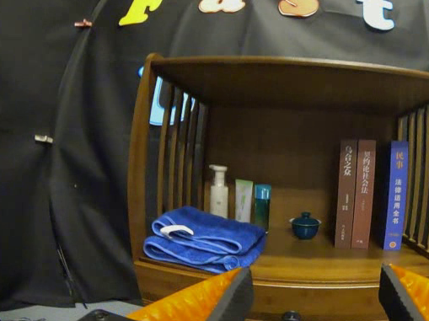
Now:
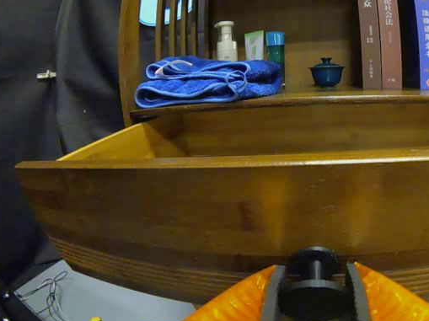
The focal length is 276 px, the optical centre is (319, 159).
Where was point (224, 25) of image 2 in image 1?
[218, 170]
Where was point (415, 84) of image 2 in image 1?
[380, 244]
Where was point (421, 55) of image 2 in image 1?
[388, 221]
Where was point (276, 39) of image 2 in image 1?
[264, 193]
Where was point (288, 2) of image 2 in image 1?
[278, 146]
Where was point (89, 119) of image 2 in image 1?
[79, 194]
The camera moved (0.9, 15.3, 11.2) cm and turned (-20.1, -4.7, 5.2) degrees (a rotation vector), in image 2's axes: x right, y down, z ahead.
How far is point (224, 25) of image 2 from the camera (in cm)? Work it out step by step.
Same point in image 1: (218, 170)
Lens distortion: too large to triangulate
Depth by eye ≈ 48.2 cm
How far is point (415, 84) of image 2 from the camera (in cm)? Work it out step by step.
Same point in image 1: (380, 244)
Lens distortion: too large to triangulate
Depth by eye ≈ 48.4 cm
